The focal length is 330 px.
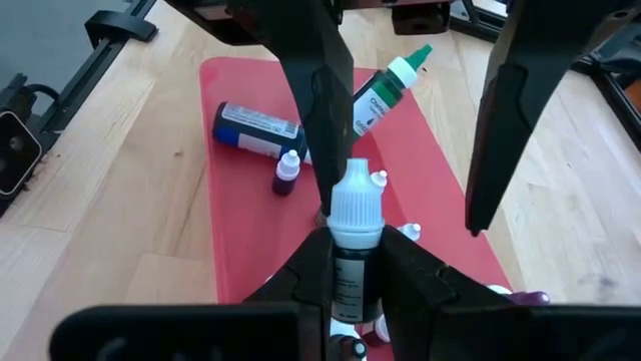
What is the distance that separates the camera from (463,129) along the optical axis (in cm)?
40.4

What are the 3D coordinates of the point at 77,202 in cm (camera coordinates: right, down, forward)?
(-17.3, 1.4, 22.8)

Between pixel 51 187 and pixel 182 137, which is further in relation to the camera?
pixel 182 137

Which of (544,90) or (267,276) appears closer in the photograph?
(544,90)

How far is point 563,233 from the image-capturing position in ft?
1.164

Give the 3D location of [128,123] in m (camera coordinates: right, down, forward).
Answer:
(-0.164, -0.049, 0.274)

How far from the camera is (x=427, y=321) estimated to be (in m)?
0.064

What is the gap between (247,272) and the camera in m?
0.234

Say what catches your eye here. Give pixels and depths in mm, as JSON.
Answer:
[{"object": "food coloring bottle", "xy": [357, 205], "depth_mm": 91}]

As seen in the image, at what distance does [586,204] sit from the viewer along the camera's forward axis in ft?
1.290

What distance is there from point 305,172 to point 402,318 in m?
0.227

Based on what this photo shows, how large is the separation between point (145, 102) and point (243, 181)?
117 millimetres

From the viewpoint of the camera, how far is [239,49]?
1.203 feet

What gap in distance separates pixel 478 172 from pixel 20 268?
25.8 cm

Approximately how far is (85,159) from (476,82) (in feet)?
1.588

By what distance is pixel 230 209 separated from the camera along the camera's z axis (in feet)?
0.846

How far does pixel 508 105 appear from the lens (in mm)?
85

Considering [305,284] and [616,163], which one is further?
[616,163]
